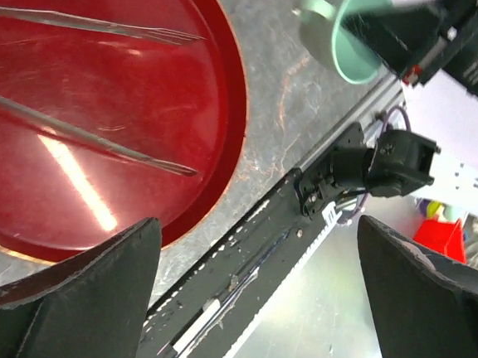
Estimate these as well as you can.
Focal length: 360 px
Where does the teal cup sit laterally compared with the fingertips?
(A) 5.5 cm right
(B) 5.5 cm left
(A)

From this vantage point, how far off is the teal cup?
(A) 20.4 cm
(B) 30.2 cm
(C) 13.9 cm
(B)

